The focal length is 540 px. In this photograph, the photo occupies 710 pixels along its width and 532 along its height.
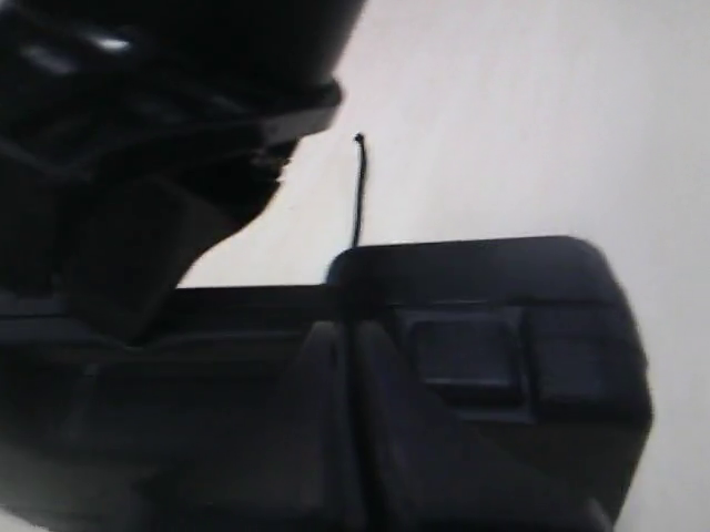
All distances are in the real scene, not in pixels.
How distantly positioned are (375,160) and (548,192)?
0.560 feet

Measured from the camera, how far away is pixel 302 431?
7.6 centimetres

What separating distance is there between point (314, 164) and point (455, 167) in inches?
5.86

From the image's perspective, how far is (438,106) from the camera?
1.899 feet

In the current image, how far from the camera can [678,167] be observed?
17.30 inches

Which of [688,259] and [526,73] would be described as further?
[526,73]

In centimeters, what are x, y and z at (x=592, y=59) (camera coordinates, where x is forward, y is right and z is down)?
(56.7, 24.7, -18.7)

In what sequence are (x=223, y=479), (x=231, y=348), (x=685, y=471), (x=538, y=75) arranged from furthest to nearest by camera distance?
(x=538, y=75) → (x=685, y=471) → (x=231, y=348) → (x=223, y=479)

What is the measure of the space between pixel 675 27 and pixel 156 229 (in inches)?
24.10

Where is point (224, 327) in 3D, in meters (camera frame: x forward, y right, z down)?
(0.167, -0.039, 0.026)

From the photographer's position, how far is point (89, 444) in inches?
6.94

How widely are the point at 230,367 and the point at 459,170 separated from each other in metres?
0.377

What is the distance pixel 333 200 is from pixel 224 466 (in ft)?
1.521

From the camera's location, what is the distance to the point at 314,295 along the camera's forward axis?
0.542ft

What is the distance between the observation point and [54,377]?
0.595ft

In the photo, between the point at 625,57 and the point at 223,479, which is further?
the point at 625,57

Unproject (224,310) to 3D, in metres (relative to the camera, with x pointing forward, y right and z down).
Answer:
(0.171, -0.040, 0.022)

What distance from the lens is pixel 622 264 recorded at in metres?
0.392

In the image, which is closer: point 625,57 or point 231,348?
point 231,348

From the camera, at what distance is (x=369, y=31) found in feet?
2.400

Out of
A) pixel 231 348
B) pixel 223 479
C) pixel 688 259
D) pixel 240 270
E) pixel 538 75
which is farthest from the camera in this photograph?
pixel 538 75

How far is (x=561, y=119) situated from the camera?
0.516 meters

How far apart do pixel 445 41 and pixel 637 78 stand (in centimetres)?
22.7
